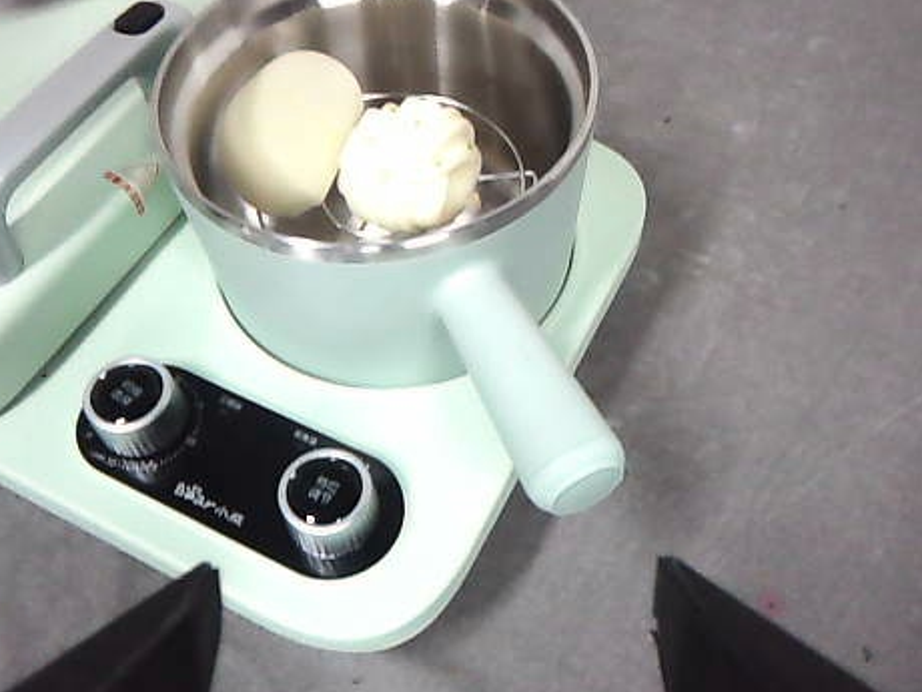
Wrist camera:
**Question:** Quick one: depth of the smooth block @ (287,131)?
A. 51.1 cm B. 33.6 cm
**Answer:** B

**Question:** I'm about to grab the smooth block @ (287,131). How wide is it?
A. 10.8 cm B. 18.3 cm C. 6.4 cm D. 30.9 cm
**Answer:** C

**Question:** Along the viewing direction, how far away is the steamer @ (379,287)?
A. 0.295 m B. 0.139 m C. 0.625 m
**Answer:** A

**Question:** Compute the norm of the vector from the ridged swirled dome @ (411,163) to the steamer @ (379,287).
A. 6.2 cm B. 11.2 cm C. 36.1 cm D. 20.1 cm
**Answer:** A

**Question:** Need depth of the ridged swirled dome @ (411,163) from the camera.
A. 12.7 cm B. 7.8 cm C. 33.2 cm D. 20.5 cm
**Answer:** C

